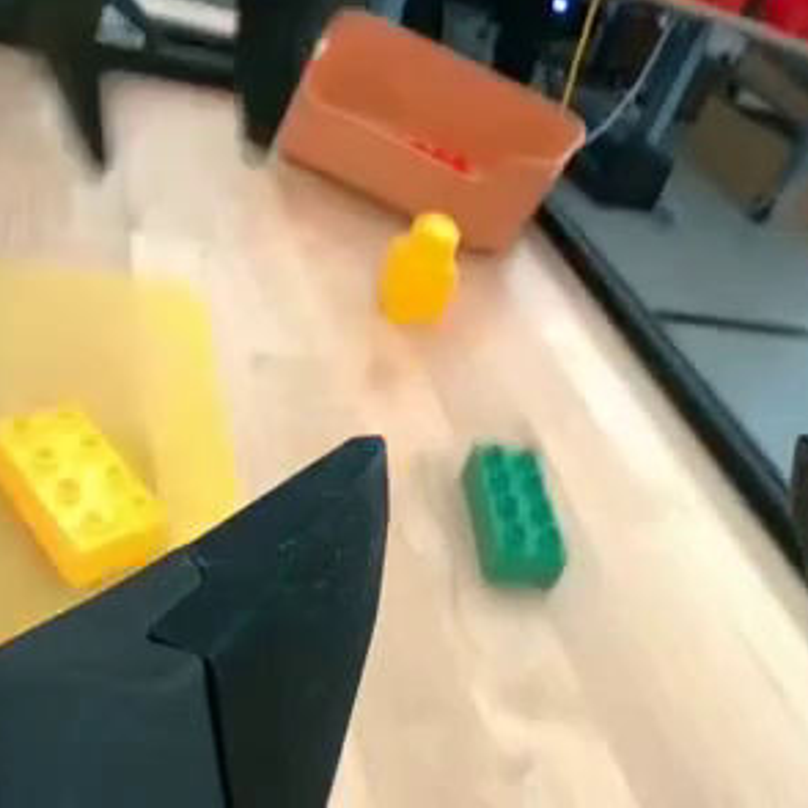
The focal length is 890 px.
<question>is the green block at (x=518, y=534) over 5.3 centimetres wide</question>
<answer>No.</answer>
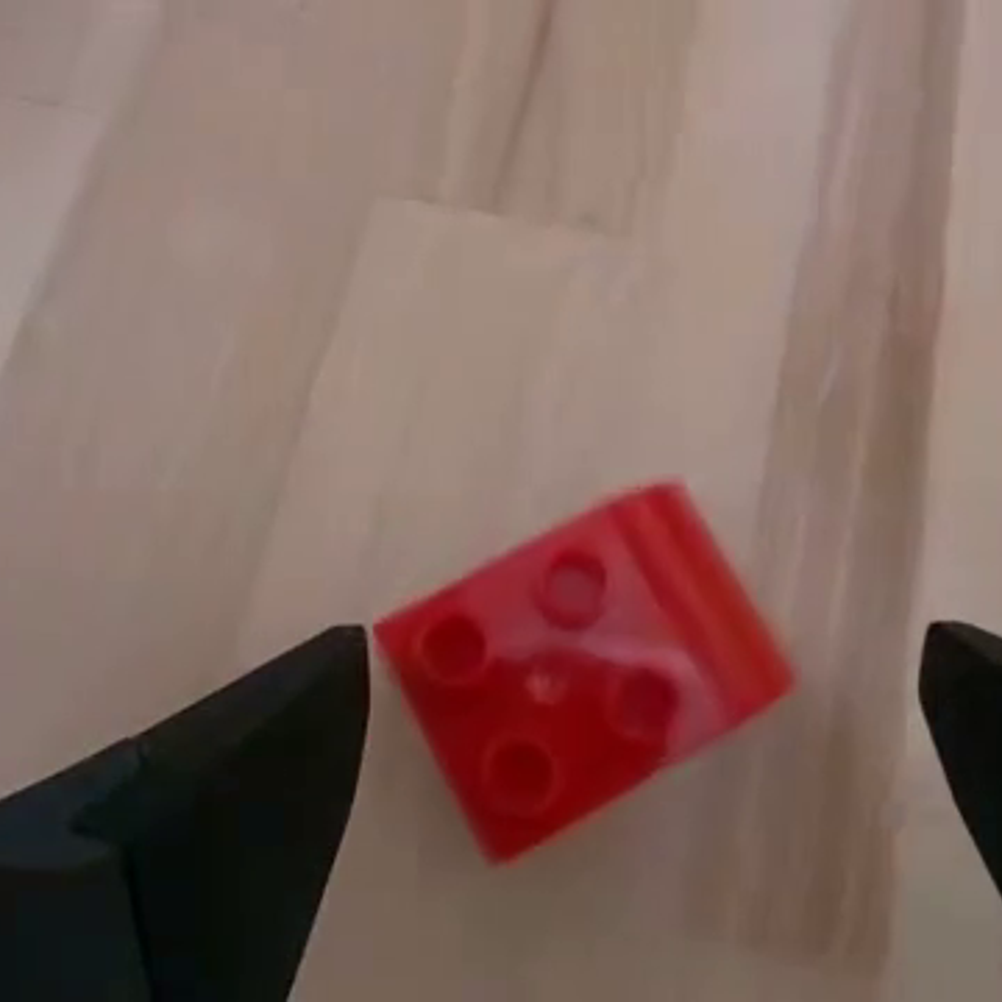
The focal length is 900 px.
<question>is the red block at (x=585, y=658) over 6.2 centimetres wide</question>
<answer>No.</answer>
